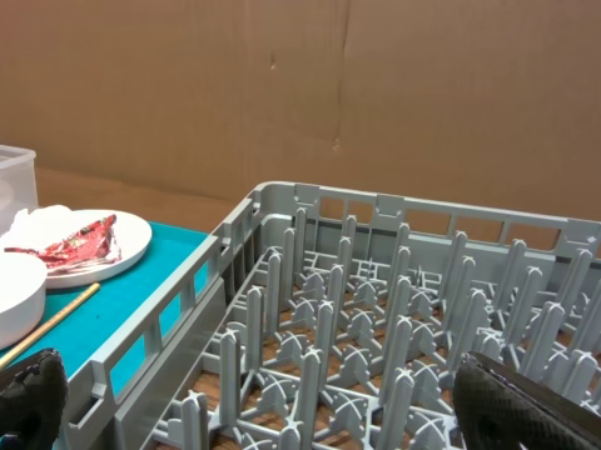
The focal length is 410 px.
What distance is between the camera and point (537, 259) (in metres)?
0.440

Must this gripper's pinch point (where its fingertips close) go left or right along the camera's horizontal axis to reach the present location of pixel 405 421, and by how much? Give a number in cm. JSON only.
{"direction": "right", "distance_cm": 6.9}

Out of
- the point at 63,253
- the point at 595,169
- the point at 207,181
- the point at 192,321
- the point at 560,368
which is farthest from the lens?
the point at 207,181

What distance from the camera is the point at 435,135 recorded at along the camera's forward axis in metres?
0.555

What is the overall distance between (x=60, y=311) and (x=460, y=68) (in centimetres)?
52.8

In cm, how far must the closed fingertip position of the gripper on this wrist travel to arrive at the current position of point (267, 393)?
21.3

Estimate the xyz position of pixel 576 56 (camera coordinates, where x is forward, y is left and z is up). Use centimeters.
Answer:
(48.0, -30.4, 18.7)

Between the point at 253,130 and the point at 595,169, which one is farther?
the point at 253,130

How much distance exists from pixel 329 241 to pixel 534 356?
236 mm

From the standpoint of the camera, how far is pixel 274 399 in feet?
0.969

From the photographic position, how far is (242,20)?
1.868 ft

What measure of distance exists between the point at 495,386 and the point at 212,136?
0.629 meters

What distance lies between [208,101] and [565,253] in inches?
20.10

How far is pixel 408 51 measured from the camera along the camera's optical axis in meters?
0.525

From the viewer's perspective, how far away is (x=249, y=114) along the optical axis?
2.042 feet

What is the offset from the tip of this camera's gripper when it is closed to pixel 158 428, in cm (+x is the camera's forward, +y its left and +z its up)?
(17.4, 8.7, -10.5)

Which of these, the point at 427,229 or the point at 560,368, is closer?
the point at 560,368

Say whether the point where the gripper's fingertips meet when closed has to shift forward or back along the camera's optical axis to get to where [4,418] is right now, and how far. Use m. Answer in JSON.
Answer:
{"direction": "back", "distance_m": 0.026}

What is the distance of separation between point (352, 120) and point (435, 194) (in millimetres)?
154

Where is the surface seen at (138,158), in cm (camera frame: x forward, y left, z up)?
(72.9, 30.2, 12.5)

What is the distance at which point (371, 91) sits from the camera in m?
0.556

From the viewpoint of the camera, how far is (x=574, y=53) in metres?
0.479

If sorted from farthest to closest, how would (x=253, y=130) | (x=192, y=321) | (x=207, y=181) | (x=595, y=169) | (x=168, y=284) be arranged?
1. (x=207, y=181)
2. (x=253, y=130)
3. (x=595, y=169)
4. (x=192, y=321)
5. (x=168, y=284)

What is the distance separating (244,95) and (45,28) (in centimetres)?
42.2

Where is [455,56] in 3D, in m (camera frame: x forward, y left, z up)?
(0.512, -0.186, 0.205)

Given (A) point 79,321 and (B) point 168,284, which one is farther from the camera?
(A) point 79,321

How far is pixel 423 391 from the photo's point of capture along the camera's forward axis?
0.320 metres
